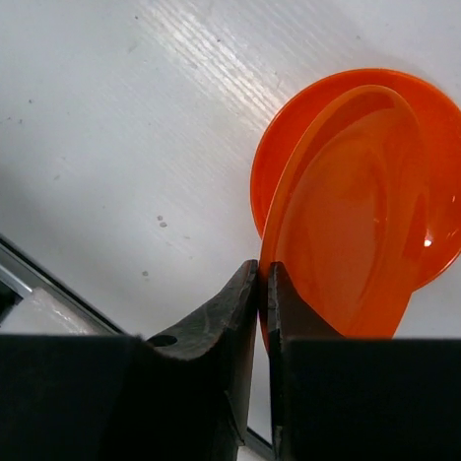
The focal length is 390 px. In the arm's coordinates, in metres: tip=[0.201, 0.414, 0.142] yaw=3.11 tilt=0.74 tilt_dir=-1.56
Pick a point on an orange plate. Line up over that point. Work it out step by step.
Orange plate: pixel (454, 156)
Spot straight below the gripper: (276, 226)
Offset right in the image ≈ 0.114 m
Offset up in the image ≈ 0.049 m
Image right, in the arm's axes = (cos(yaw), sin(yaw)) = (cos(3.11), sin(3.11)) = (-1.000, 0.032)
Image up, in the arm's axes = (-sin(yaw), cos(yaw)) = (-0.032, -1.000)
Move = offset right * image right + offset up * image up = 0.114 * (-1.000, 0.032) + 0.049 * (-0.032, -1.000) = (-0.116, -0.045) m
New position = tip + move = (0.201, 0.414) + (-0.116, -0.045) = (0.085, 0.369) m
Length of the move = sqrt((-0.116)^2 + (-0.045)^2) = 0.124 m
Lined up to begin with (within 0.02 m)? 0.124 >= 0.02, so no
